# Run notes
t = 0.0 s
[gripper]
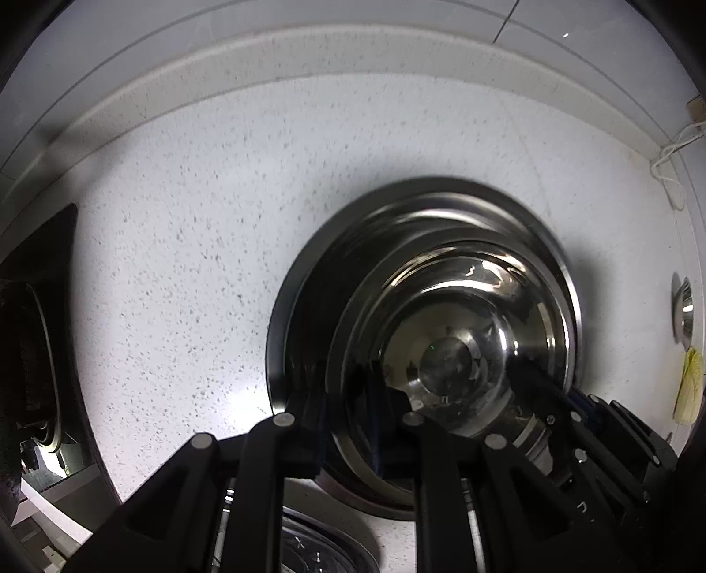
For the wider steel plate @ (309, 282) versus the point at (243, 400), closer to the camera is the wider steel plate @ (309, 282).
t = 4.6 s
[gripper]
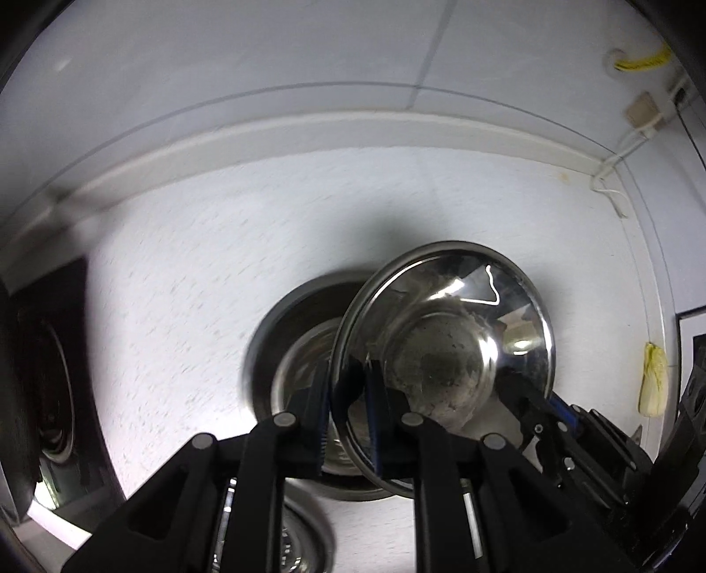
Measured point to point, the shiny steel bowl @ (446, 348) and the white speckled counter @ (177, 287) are 0.222 m apart.
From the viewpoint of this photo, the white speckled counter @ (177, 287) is 0.209 m away.
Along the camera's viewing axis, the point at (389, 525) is 0.186 m out.
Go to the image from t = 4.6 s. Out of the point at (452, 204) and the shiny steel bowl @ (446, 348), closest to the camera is the shiny steel bowl @ (446, 348).
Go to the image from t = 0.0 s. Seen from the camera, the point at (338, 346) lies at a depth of 0.104 m.
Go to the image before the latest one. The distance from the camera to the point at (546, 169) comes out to 0.181 m.
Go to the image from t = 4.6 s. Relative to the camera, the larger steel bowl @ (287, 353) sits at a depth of 0.190 m.
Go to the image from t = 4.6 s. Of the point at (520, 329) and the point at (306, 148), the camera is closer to the point at (520, 329).
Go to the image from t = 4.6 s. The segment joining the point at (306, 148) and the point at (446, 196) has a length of 0.160 m.
